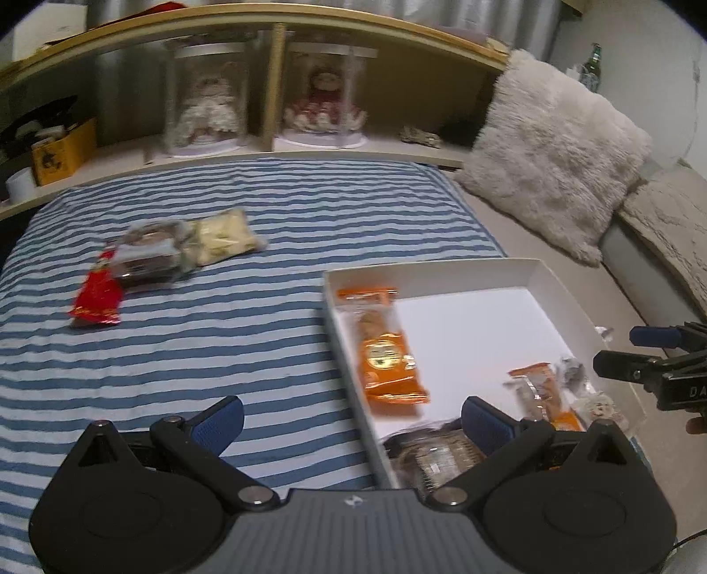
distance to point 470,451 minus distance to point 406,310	-0.14 meters
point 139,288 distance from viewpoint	0.31 meters
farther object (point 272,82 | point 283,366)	Point 272,82
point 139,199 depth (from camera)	0.40 meters
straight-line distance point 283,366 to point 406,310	0.16 meters
